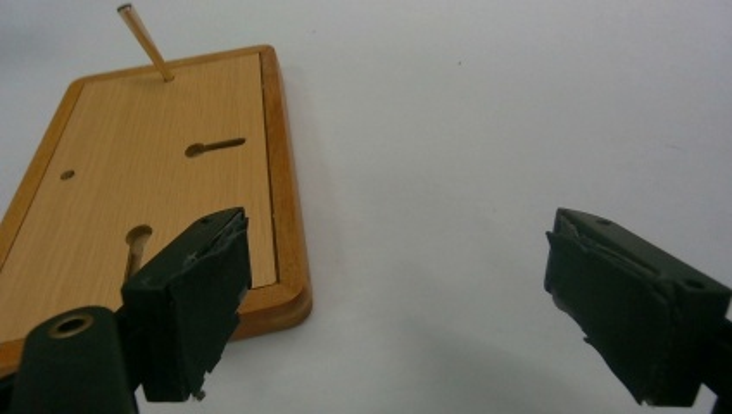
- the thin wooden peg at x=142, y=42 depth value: 19.5 cm
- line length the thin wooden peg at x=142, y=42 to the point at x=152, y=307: 18.7 cm
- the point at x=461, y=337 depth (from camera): 13.5 cm
